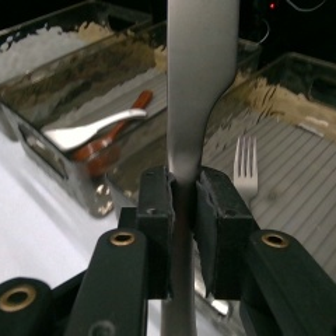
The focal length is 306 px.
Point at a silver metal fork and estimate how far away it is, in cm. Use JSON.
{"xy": [245, 168], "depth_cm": 31.0}
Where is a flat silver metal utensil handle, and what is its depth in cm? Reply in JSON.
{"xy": [201, 91], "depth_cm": 8.6}
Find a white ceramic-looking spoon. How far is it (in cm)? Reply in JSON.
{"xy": [82, 129], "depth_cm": 36.3}
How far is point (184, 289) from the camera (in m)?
0.100
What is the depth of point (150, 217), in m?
0.073
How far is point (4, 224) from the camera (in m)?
0.292
